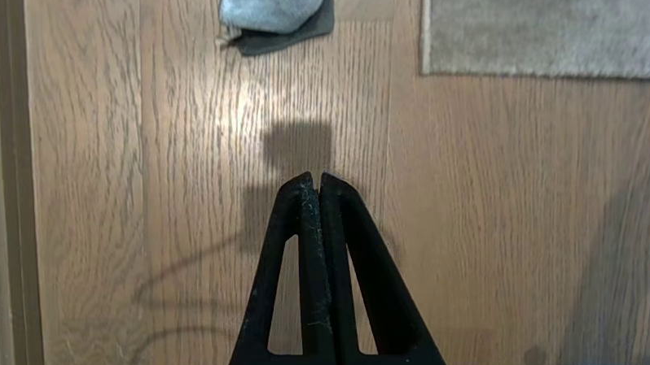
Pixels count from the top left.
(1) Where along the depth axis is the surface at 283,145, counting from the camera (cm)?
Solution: 55.3 centimeters
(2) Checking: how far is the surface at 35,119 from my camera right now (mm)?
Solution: 522 millimeters
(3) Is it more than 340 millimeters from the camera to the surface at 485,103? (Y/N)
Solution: Y
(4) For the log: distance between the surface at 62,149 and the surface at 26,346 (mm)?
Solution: 209 millimeters
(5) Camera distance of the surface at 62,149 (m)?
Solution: 0.529 meters
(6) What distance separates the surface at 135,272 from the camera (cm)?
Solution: 55.0 centimeters
